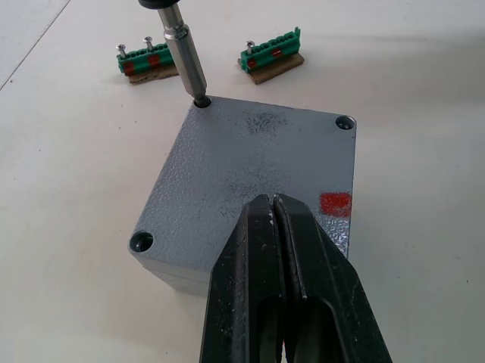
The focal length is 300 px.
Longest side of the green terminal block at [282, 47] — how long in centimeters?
~4.6 centimetres.
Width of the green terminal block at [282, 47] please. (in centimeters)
~1.4 centimetres.
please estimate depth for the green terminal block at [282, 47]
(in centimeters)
~20.9 centimetres.
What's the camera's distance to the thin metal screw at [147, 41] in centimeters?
~20.6 centimetres.
